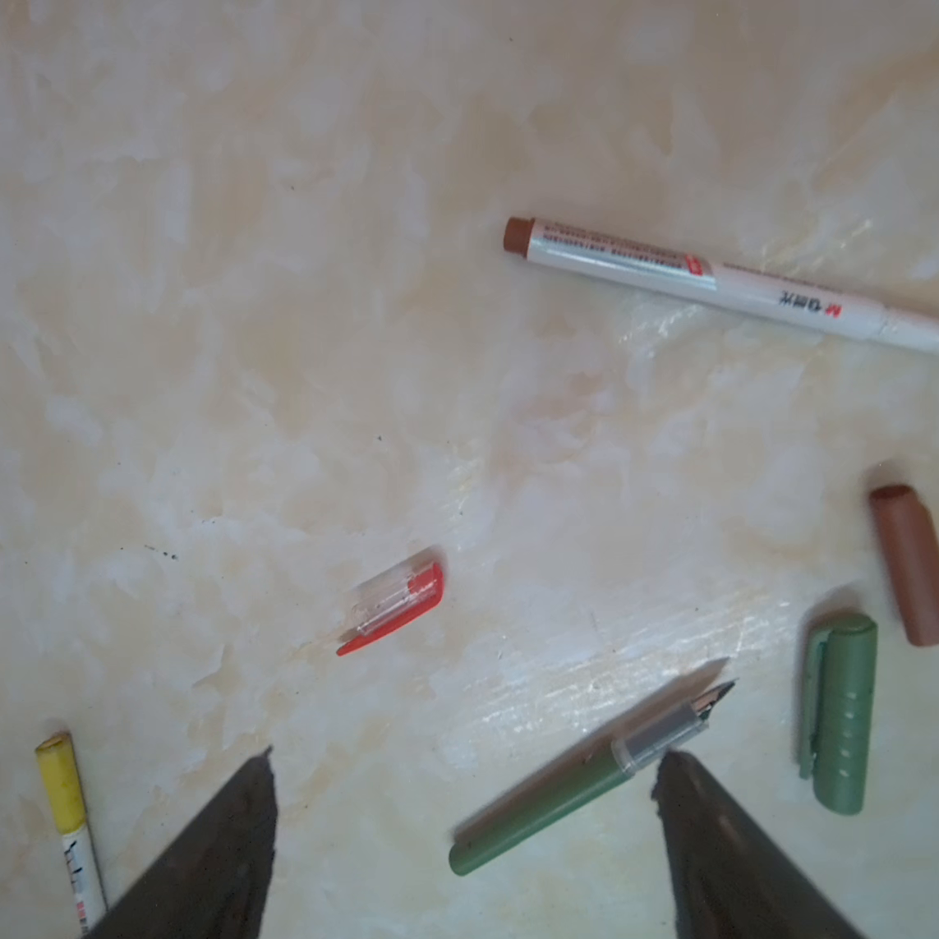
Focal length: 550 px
Which of the green cap at (839, 662) or the white pen at (554, 244) leaves more empty space between itself and the top of the image?
a) the white pen
b) the green cap
-> b
If a laser pointer held at the green pen at (631, 751) put its dot on the green cap at (839, 662), in which direction across the image was it shining, right or left?
a) left
b) right
-> b
Suppose the white pen at (554, 244) stays put and the green cap at (839, 662) gets nudged toward it. Seen from the camera, does the green cap at (839, 662) slide right or left?
a) right
b) left
-> b
Printing this photo line by line beginning at the top, would the green cap at (839, 662) start printing earlier than the white pen at (554, 244)?
a) no
b) yes
-> a
